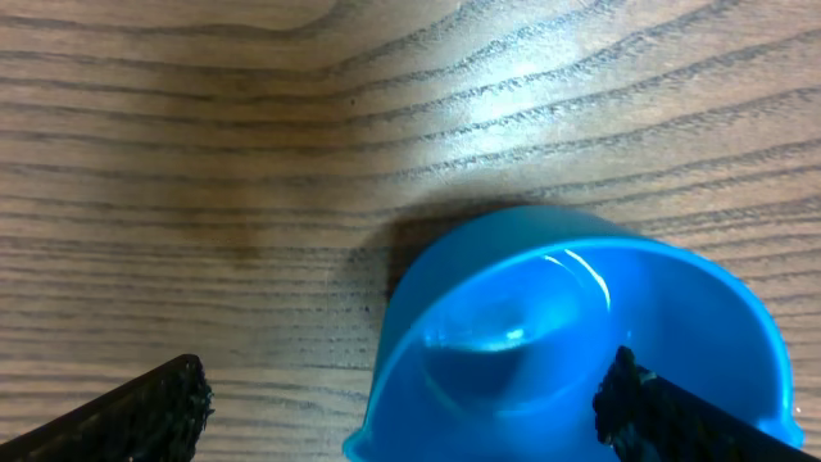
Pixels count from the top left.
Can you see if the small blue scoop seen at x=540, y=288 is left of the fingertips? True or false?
false
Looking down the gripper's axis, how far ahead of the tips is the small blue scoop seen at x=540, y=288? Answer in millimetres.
roughly 30 mm
